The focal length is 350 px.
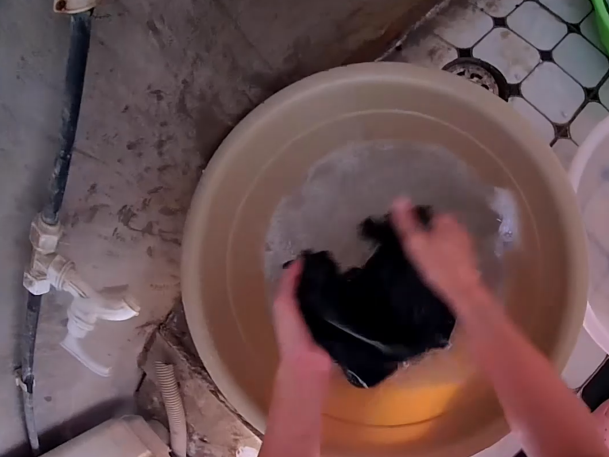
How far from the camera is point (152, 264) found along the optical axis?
470mm

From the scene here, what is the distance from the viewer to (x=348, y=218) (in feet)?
1.538

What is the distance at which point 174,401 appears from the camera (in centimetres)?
54.9

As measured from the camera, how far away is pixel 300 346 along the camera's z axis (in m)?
0.325

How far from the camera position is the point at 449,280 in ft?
0.946

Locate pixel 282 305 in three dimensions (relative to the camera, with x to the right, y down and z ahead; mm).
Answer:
(-23, 73, 338)

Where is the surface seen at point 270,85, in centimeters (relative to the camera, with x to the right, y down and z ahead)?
(-5.0, -17.2, 40.6)

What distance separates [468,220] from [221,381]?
372mm

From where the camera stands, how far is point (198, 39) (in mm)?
275

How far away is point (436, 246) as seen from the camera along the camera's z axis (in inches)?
11.97

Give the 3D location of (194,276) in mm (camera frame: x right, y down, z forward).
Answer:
(-134, 53, 407)

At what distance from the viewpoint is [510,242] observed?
1.242ft

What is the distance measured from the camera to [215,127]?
15.39 inches
